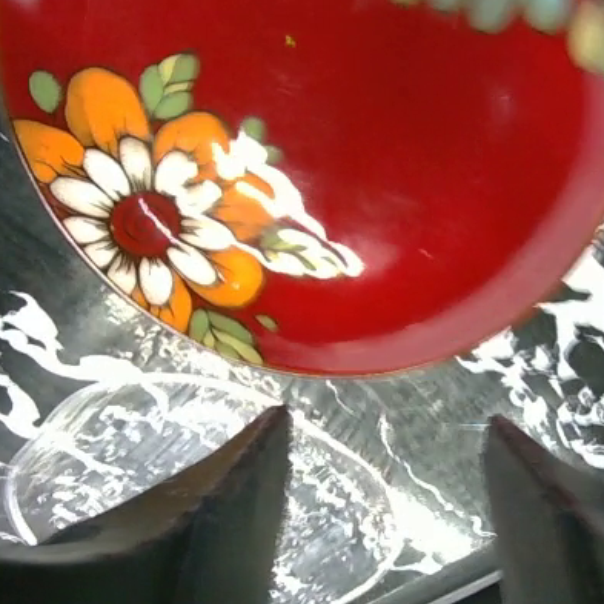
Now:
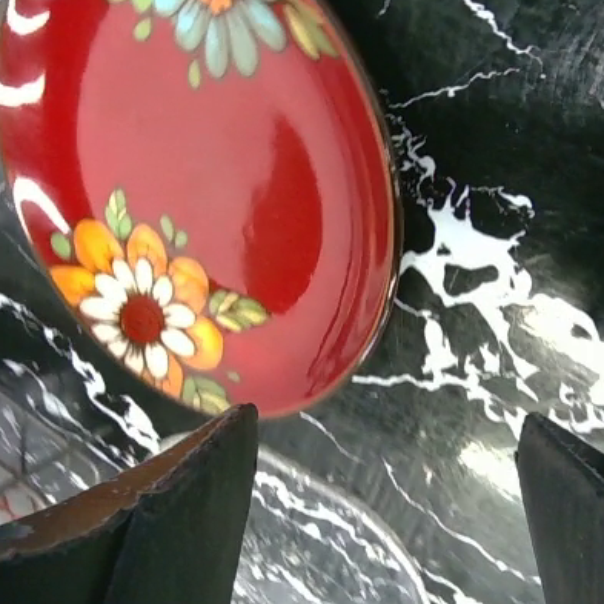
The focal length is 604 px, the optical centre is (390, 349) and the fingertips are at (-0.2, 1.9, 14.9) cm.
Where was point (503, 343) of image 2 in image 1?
[559, 348]
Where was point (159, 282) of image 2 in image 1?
[194, 188]
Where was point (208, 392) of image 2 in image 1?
[227, 335]
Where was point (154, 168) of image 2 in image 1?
[271, 59]
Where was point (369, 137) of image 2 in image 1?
out of view
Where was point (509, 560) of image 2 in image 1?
[459, 504]
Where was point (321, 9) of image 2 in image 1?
out of view
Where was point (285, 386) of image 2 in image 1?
[342, 351]
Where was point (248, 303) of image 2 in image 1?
[325, 252]
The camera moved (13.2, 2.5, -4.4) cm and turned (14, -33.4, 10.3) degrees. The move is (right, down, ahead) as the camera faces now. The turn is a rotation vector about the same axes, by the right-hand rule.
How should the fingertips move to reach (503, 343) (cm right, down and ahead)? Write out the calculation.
Same point in image 1: (559, 348)
Lens distortion: small
With the camera's turn undone = (559, 348) rotated by (-14, 33.4, -10.3) degrees = (1113, 448)
Shift in x = 1113 - 503 = 610 px
Pixels from centre = 1113 - 390 = 723 px
Depth = (focal length * move right - pixels from centre * move ahead) / shift = (604 * 13.2 - 723 * (-4.4)) / 610 = (7972.8 - (-3181.2)) / 610 = 11154 / 610 = 18.3 cm
Right of the camera = (x - centre x) * depth / focal length = (503 - 390) * 18.3 / 604 = 3.4 cm
Down from the camera = (y - centre y) * depth / focal length = (343 - 349) * 18.3 / 604 = -0.2 cm
From the fingertips = (right, down, depth) - fingertips = (3.4, -0.2, 18.3) - (-0.2, 1.9, 14.9) = (3.6, -2.1, 3.4) cm
If I closed now, would that point be between the fingertips? no
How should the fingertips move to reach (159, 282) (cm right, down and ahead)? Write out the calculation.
Same point in image 1: (194, 188)
Lens distortion: small
With the camera's turn undone = (194, 188) rotated by (-14, 33.4, -10.3) degrees = (546, 348)
Shift in x = 546 - 159 = 387 px
Pixels from centre = 546 - 390 = 156 px
Depth = (focal length * move right - pixels from centre * move ahead) / shift = (604 * 13.2 - 156 * (-4.4)) / 387 = (7972.8 - (-686.4)) / 387 = 8659.2 / 387 = 22.4 cm
Right of the camera = (x - centre x) * depth / focal length = (159 - 390) * 22.4 / 604 = -8.6 cm
Down from the camera = (y - centre y) * depth / focal length = (282 - 349) * 22.4 / 604 = -2.5 cm
From the fingertips = (right, down, depth) - fingertips = (-8.6, -2.5, 22.4) - (-0.2, 1.9, 14.9) = (-8.4, -4.4, 7.5) cm
If I closed now, would that point be between the fingertips? no
